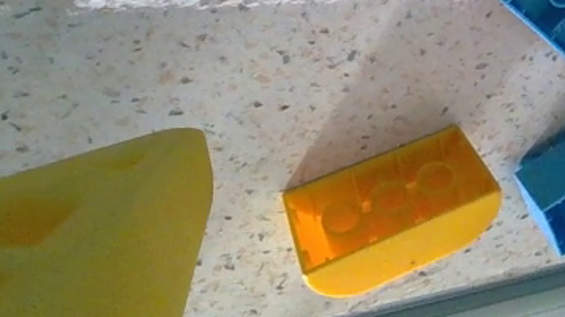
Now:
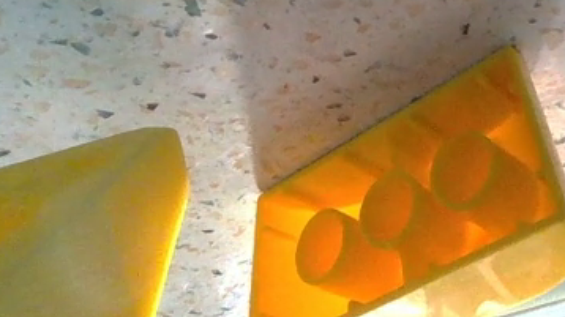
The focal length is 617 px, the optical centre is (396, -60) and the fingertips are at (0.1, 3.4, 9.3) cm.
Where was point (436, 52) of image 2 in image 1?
[428, 118]
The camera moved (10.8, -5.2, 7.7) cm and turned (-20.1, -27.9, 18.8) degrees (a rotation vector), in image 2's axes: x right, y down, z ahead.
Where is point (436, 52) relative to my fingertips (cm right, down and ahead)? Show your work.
In image 1: (428, 118)
Lens distortion: small
With the camera's turn undone = (428, 118) rotated by (20.1, 27.9, -18.8) degrees = (784, -170)
Parallax in x = 784 - 436 = 348 px
Pixels from centre = 784 - 396 = 388 px
Depth = (focal length * move right - pixels from centre * move ahead) / parallax = (617 * 10.8 - 388 * 7.7) / 348 = (6663.6 - 2987.6) / 348 = 3676 / 348 = 10.6 cm
Right of the camera = (x - centre x) * depth / focal length = (436 - 396) * 10.6 / 617 = 0.7 cm
Down from the camera = (y - centre y) * depth / focal length = (52 - (-60)) * 10.6 / 617 = 1.9 cm
From the fingertips = (right, down, depth) - fingertips = (0.7, 1.9, 10.6) - (0.1, 3.4, 9.3) = (0.6, -1.5, 1.3) cm
Between the fingers? no
